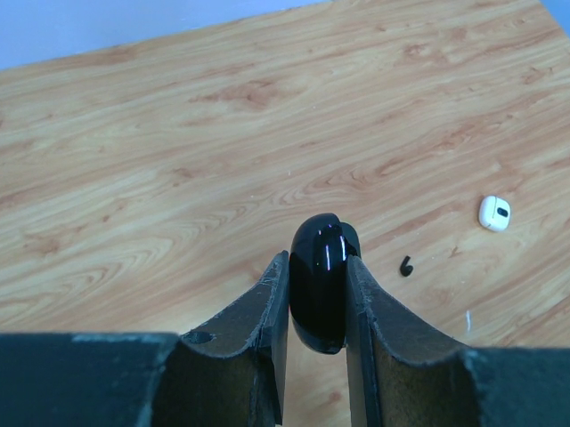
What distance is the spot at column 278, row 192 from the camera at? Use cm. Estimated at 55.1 centimetres.
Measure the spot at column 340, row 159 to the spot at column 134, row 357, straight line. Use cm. Just about 56.3 centimetres.
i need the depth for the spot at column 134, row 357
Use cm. Roughly 3.4 centimetres.
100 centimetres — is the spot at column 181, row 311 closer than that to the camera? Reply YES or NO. YES
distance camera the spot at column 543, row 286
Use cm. It's about 53.5 centimetres away.
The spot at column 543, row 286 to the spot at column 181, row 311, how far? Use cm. Straight line: 51.3 centimetres.
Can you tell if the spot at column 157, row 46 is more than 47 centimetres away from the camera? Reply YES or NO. YES
